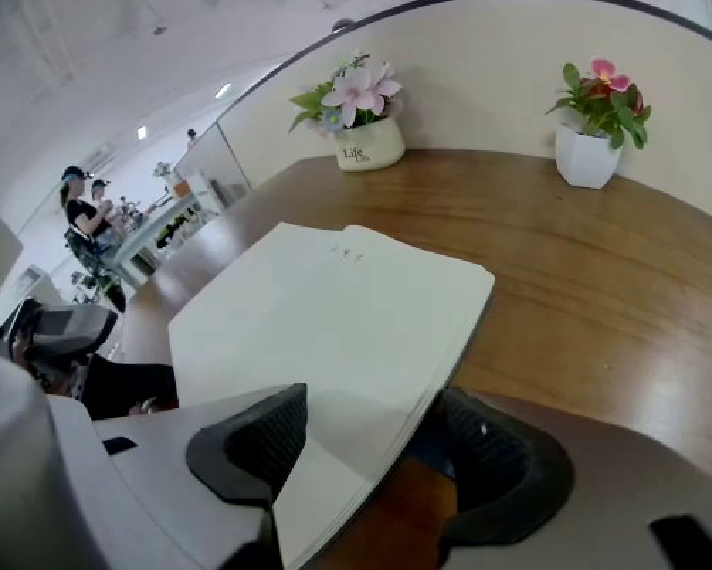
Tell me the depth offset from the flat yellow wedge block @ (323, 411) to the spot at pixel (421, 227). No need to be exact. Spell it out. not in the image
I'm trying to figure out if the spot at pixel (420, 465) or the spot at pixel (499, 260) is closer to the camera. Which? the spot at pixel (420, 465)
